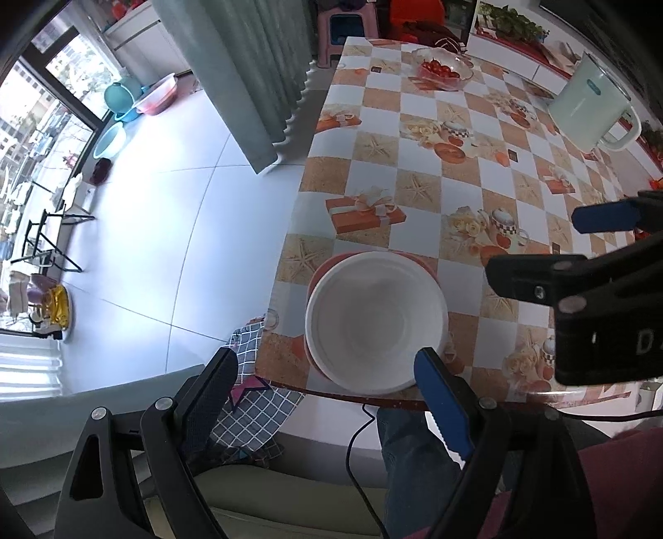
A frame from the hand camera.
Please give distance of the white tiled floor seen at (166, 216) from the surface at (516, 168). about 51 inches
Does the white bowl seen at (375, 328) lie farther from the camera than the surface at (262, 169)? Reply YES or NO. NO
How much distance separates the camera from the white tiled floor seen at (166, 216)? about 40 inches
